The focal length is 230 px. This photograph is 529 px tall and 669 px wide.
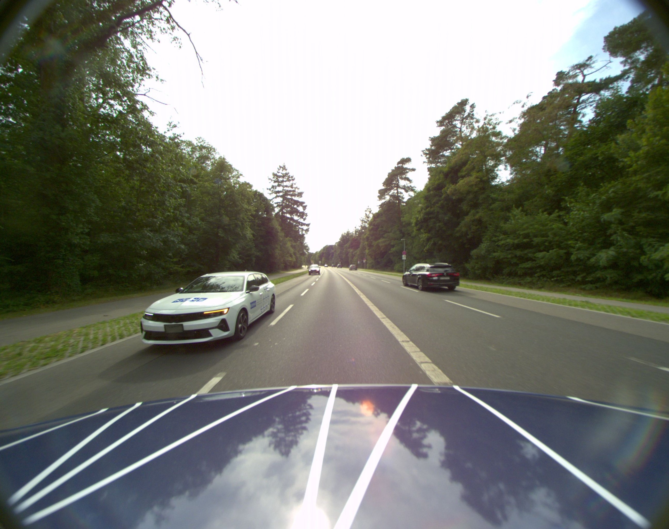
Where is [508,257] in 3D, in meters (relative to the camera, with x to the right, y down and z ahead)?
(12.56, -0.69, 17.13)

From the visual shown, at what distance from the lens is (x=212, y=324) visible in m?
4.42

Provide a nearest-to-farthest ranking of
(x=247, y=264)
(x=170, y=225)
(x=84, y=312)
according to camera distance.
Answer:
(x=84, y=312) < (x=170, y=225) < (x=247, y=264)

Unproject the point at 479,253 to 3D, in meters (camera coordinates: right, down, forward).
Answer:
(12.48, -1.19, 20.42)

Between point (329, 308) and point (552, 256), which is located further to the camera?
point (552, 256)

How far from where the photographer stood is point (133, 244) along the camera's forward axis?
13.2m

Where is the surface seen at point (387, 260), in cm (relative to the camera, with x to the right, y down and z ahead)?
(1224, -159, 5600)

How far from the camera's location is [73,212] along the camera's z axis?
10565mm

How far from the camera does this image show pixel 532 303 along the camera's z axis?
891 cm

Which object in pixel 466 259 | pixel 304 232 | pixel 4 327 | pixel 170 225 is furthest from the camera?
pixel 304 232

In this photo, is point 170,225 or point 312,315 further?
point 170,225

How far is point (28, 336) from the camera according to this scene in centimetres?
592

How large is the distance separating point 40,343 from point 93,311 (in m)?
4.59

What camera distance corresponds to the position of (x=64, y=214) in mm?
10305

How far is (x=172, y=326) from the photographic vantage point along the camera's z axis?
13.7 ft

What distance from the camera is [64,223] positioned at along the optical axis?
1019 cm

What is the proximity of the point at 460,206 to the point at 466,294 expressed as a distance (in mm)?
20077

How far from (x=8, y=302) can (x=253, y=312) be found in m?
11.7

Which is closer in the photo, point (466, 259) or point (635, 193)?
point (635, 193)

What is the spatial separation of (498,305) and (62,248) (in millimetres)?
18225

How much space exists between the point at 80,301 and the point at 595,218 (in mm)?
25599

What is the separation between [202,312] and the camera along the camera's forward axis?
4.48 metres

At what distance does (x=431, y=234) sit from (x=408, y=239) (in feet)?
47.7
